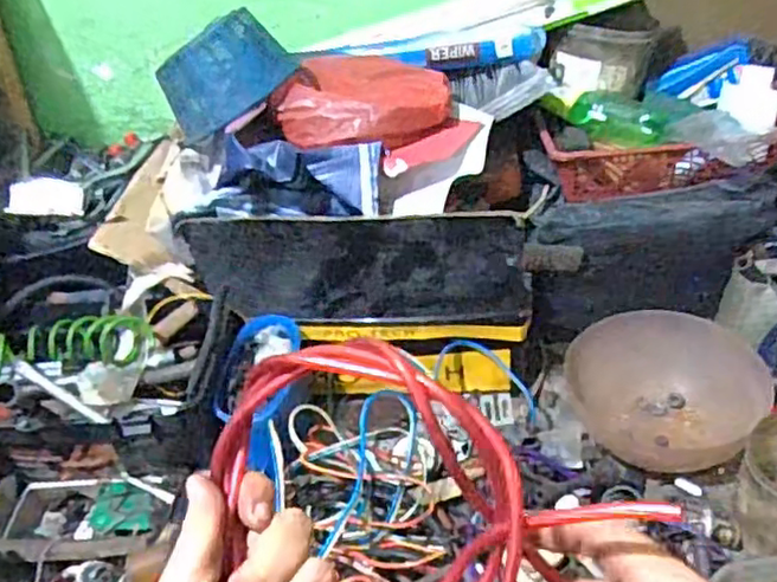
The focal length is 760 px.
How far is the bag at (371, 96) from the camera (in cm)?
99.0
